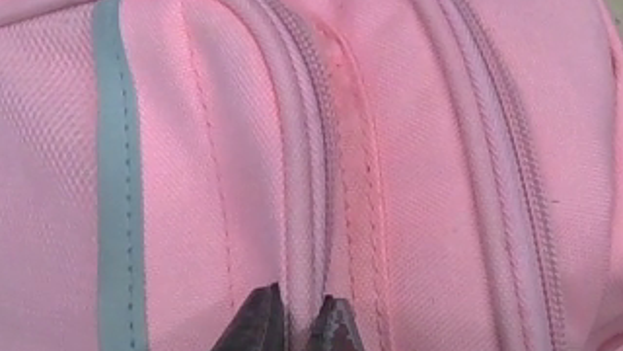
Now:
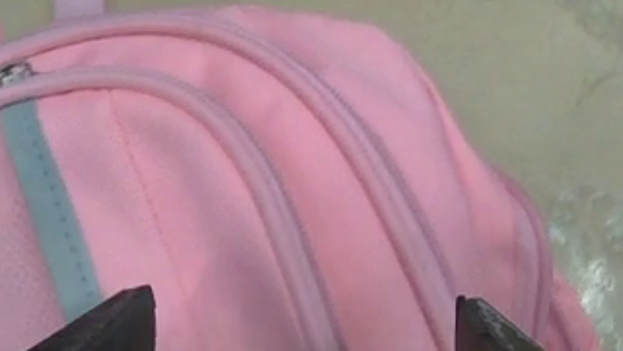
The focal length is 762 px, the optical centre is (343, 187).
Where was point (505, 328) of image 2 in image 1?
on the gripper
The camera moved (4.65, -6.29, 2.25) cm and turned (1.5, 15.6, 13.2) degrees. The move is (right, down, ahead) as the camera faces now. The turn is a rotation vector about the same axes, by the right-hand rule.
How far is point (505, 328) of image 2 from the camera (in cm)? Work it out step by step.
In image 1: it moves with the camera, so can't triangulate
Depth by eye ≈ 12.5 cm
